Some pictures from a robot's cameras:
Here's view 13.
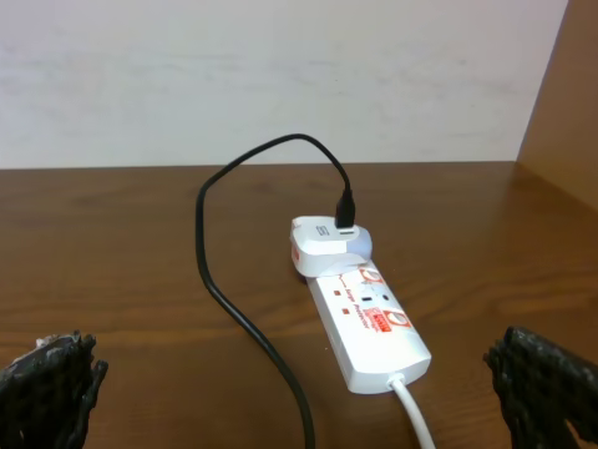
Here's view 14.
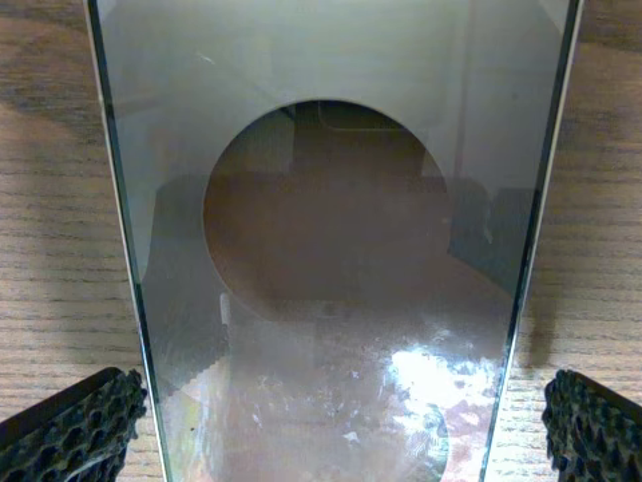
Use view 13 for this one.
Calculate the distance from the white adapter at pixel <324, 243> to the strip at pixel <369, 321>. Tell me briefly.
Best guess: 75mm.

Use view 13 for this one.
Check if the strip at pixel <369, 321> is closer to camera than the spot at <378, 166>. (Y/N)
Y.

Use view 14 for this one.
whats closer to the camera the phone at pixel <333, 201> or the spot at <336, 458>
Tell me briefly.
The phone at pixel <333, 201> is the nearer one.

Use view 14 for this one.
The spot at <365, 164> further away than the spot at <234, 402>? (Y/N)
N.

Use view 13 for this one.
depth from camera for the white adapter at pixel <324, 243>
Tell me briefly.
Close to 347mm.

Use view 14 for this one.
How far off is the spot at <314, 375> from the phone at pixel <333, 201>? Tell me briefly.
roughly 42mm

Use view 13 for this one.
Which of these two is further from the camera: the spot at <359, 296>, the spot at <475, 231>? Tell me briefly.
Farther: the spot at <475, 231>

